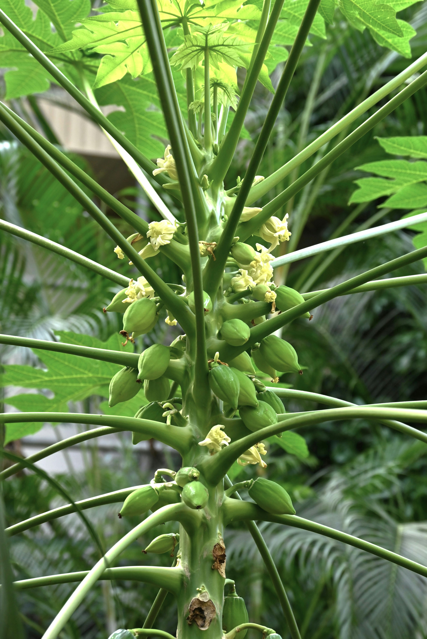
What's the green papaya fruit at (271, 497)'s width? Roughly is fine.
About 39 millimetres.

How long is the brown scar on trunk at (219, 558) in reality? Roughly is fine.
About 47 millimetres.

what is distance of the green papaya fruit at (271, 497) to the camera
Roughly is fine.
About 1171 millimetres.

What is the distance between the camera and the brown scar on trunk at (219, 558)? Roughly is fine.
About 1186 millimetres.

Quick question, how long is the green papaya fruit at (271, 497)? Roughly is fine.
About 70 millimetres.

